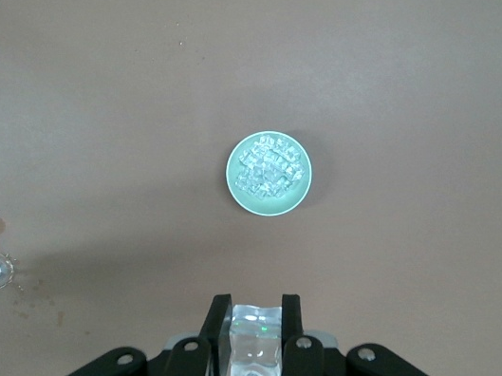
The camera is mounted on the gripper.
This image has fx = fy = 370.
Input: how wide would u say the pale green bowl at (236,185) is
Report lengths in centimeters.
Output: Best guess: 14 cm.
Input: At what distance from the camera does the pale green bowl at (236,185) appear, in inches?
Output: 24 in from the camera.
